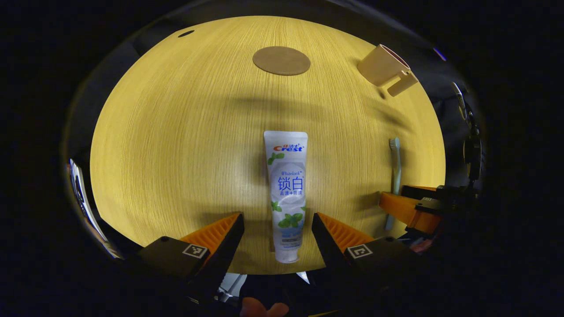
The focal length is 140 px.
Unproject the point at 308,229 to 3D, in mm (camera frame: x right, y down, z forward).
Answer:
(38, 106, 176)

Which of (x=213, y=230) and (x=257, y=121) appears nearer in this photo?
(x=213, y=230)

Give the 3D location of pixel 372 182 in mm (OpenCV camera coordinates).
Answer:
(153, 37, 201)

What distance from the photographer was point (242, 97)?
0.171 m

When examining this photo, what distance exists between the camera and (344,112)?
7.78 inches

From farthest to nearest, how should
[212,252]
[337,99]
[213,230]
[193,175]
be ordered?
1. [337,99]
2. [193,175]
3. [213,230]
4. [212,252]

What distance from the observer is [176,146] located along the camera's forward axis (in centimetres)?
15.2

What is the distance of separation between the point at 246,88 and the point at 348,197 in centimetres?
23.6

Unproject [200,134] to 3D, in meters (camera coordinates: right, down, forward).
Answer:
(-0.105, -0.042, 0.159)

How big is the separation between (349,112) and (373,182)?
14.0 centimetres

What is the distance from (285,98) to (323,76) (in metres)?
0.099

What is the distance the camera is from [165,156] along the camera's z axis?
14.8 cm

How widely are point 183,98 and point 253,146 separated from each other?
146mm

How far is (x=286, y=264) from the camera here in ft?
0.555

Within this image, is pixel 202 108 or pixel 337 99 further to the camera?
pixel 337 99

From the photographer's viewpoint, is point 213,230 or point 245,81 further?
point 245,81

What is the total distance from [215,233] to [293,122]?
0.563 ft

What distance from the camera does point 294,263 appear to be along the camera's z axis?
171mm

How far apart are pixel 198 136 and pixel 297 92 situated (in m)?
0.156

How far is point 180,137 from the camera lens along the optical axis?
154 millimetres

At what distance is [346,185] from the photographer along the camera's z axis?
0.191 metres

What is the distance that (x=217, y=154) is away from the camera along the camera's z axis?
0.530ft

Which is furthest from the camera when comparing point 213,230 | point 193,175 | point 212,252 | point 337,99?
point 337,99
